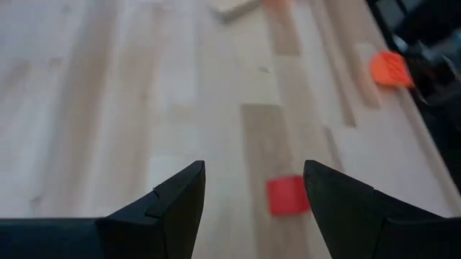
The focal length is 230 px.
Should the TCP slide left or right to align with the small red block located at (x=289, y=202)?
right
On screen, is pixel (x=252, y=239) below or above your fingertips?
below
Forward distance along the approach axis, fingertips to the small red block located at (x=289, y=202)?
6.5 centimetres
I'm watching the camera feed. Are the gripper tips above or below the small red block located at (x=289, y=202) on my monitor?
above
